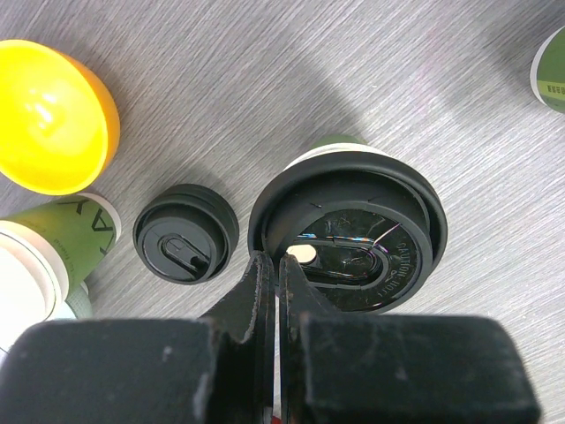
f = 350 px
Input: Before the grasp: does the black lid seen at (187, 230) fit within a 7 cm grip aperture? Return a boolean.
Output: false
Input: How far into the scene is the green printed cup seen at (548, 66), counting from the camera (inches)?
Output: approximately 9.0 in
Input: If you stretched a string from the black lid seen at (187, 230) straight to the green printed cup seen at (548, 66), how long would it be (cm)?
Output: approximately 28.5 cm
